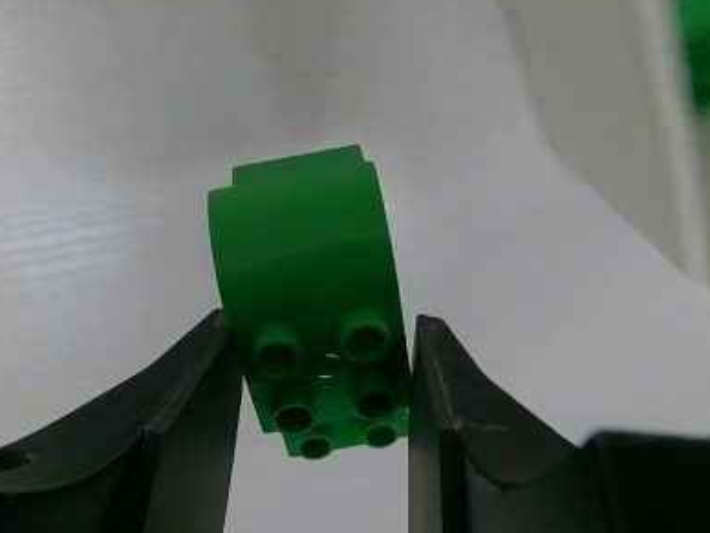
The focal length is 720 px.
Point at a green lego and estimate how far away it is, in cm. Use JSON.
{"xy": [301, 248], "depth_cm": 12.7}
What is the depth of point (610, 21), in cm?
17.5
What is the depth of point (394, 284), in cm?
13.0
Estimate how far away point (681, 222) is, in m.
0.19
